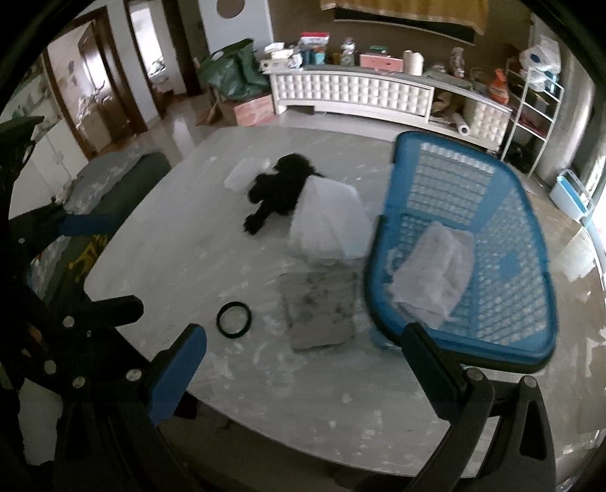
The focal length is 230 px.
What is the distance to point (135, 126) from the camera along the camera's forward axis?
6.399ft

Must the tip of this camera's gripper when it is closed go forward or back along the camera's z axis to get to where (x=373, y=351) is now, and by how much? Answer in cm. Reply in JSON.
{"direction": "forward", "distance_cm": 9.2}

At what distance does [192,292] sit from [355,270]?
0.21 metres

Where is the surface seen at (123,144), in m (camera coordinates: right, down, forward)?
(-2.253, -1.415, 1.961)

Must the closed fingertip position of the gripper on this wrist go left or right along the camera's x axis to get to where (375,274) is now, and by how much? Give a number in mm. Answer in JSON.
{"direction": "right", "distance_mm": 39}

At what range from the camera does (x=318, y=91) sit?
4.181ft

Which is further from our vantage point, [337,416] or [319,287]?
[319,287]

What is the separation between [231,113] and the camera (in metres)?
1.32

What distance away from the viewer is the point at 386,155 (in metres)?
0.41

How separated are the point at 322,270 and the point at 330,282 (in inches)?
0.72

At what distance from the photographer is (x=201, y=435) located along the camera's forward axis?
0.48 m

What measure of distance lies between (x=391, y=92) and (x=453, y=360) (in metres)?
1.57

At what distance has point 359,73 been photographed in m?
1.06

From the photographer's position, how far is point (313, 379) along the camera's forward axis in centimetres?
21.1

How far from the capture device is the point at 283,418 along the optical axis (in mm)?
190

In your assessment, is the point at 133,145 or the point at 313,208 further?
the point at 133,145

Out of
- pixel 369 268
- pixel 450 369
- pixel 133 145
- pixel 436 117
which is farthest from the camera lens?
pixel 133 145

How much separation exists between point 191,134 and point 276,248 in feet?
6.02

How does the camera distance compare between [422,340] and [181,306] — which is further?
[181,306]

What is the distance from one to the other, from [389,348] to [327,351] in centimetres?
6.5

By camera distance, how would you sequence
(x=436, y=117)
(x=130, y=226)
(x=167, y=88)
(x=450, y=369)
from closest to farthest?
(x=450, y=369) < (x=130, y=226) < (x=436, y=117) < (x=167, y=88)

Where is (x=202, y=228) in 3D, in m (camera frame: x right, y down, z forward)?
(-0.164, -0.048, 0.342)

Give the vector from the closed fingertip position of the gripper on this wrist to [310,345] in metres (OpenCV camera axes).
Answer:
(0.005, 0.055, 0.102)

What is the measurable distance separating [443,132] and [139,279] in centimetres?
170.2

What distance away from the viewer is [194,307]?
0.27 metres

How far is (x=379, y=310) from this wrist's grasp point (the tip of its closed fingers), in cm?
4.1

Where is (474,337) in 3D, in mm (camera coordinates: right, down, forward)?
(191, 90, 199)
